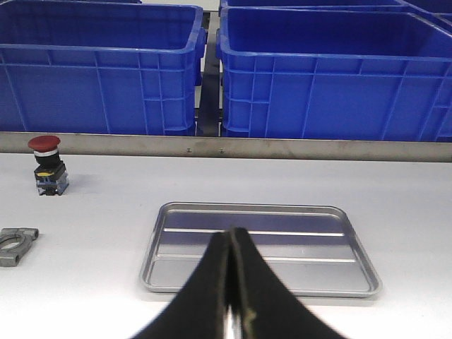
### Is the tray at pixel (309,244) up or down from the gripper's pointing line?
The gripper should go down.

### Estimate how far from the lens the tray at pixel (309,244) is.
About 402 mm from the camera.

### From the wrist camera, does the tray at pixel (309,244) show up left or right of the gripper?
I'm going with right.

